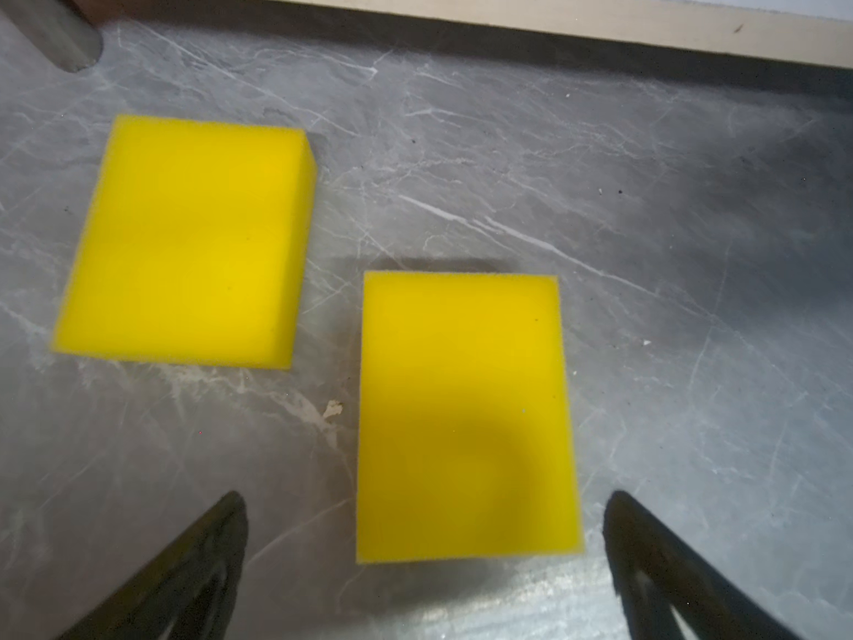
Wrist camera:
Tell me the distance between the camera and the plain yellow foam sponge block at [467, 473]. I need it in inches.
4.7
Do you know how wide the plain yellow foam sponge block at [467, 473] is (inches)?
2.7
